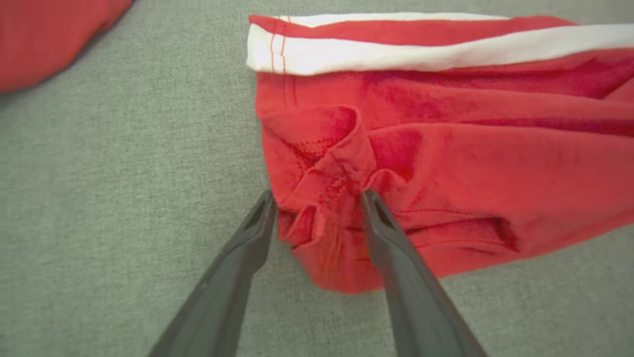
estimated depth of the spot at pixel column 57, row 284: 0.091m
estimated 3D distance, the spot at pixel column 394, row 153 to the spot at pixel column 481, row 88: 0.064m
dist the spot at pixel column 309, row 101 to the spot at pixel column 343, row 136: 0.026m
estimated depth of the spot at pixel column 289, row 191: 0.098m
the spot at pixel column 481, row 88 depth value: 0.119m
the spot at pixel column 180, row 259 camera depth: 0.097m
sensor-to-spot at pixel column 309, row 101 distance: 0.112m
